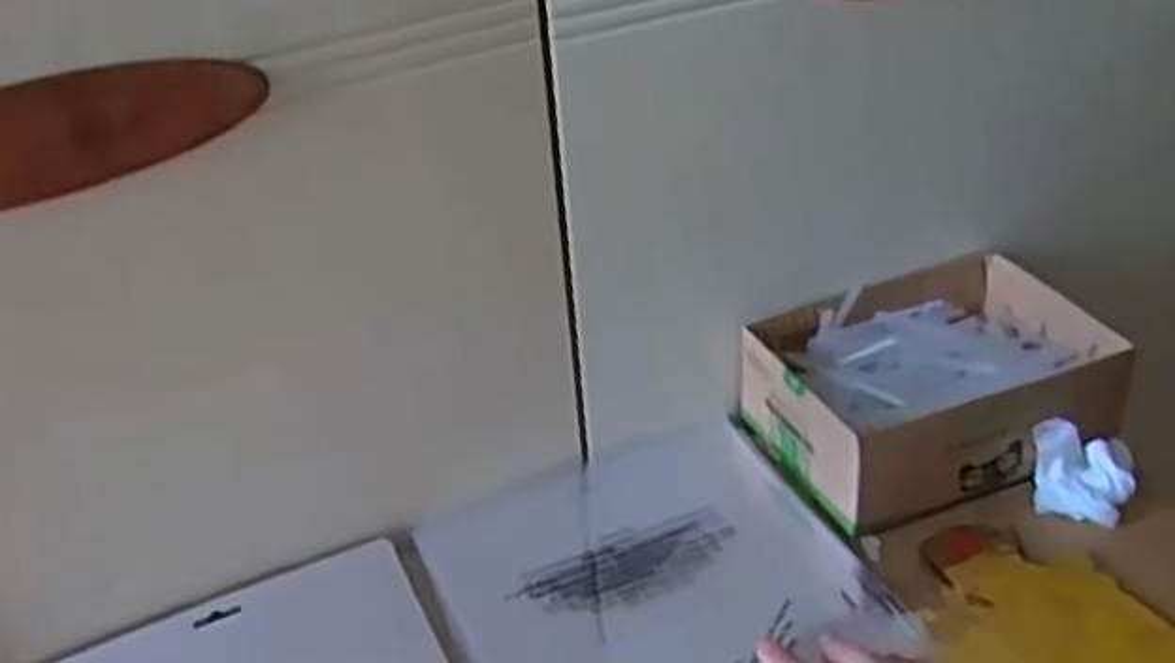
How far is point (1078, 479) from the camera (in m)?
0.62
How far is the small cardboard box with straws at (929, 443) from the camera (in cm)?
69.1
